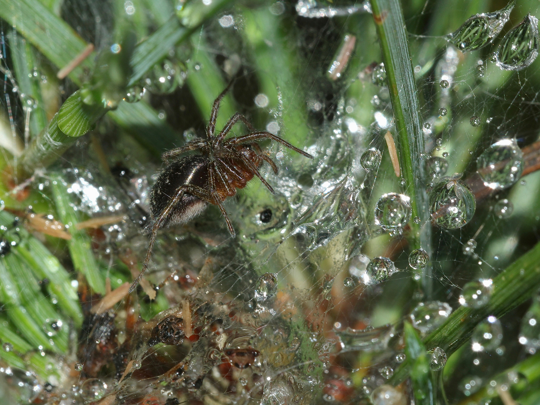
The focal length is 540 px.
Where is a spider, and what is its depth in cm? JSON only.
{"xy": [207, 174], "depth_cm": 3.0}
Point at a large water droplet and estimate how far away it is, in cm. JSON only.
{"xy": [451, 203], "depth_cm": 2.4}
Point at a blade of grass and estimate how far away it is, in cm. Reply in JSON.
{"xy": [78, 237], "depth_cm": 2.9}
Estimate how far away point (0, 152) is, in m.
0.030
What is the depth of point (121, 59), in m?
0.023
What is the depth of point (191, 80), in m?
0.032
